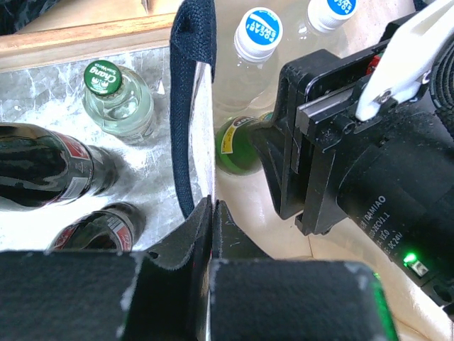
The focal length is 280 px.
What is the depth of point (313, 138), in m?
0.10
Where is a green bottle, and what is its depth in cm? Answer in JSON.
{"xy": [237, 158], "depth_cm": 27.9}
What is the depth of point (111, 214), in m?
0.26
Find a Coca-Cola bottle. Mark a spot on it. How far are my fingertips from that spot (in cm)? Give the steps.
Where the fingertips would meet: pixel (215, 205), depth ≈ 14.9 cm
Coca-Cola bottle: pixel (47, 168), depth ≈ 17.9 cm
Forward = object depth - fingertip depth = 17.9 - 14.9 = 3.0 cm
Right of the fingertips ≈ -11.0 cm
Down from the fingertips ≈ -2.0 cm
Total distance = sqrt(forward^2 + right^2 + down^2) = sqrt(3.0^2 + (-11.0)^2 + (-2.0)^2) = 11.6 cm
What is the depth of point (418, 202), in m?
0.10
